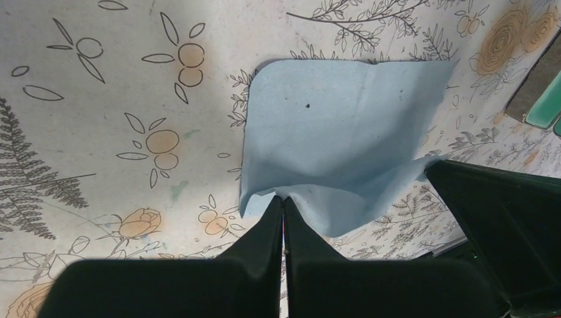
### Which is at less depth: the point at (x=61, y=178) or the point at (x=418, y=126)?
The point at (x=61, y=178).

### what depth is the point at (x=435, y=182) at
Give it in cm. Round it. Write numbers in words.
Eighteen centimetres.

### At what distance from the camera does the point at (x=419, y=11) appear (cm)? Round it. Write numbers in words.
Fifteen centimetres.

